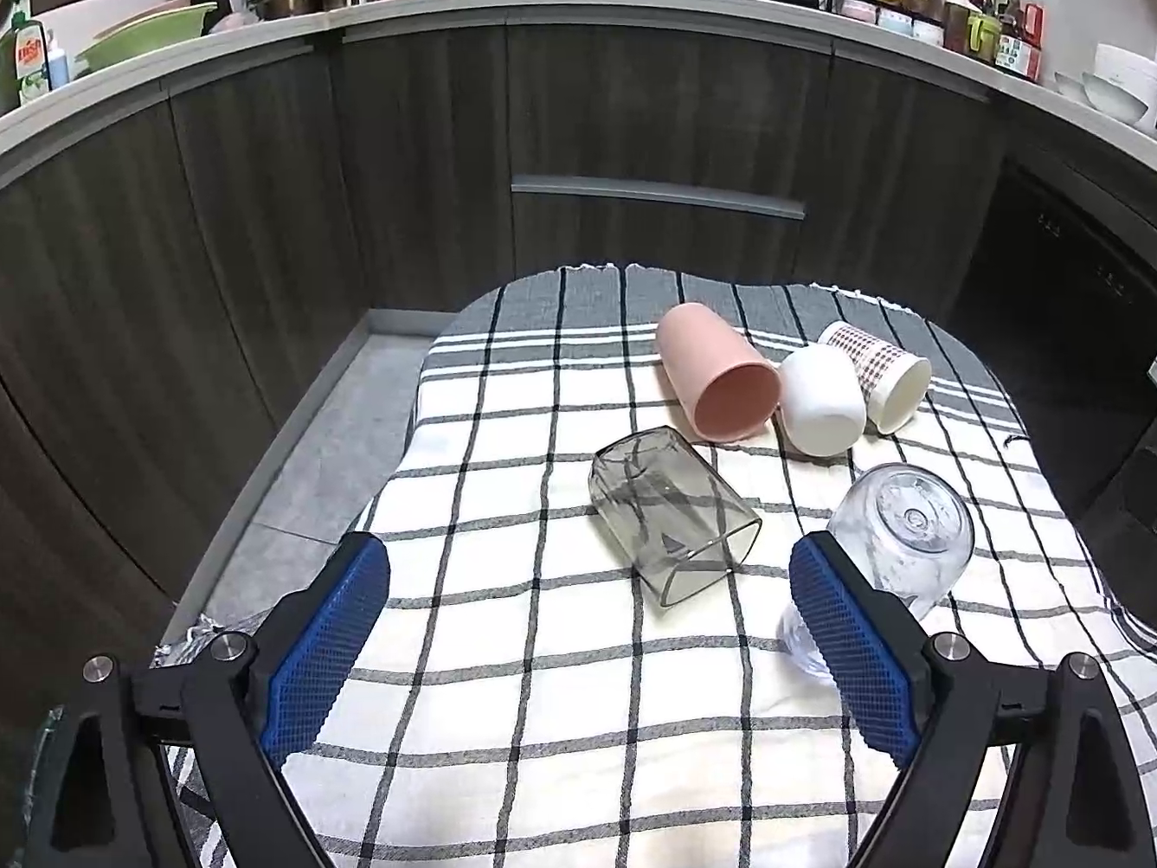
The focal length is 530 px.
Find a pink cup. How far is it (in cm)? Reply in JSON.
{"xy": [717, 410], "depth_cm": 40.0}
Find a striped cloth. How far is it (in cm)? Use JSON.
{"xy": [535, 747], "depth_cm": 22.4}
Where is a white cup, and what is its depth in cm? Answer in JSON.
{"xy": [823, 402], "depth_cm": 35.5}
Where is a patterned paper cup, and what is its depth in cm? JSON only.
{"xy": [896, 379], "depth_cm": 36.6}
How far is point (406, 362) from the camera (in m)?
1.24
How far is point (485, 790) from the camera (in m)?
0.20
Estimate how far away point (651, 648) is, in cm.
27.2
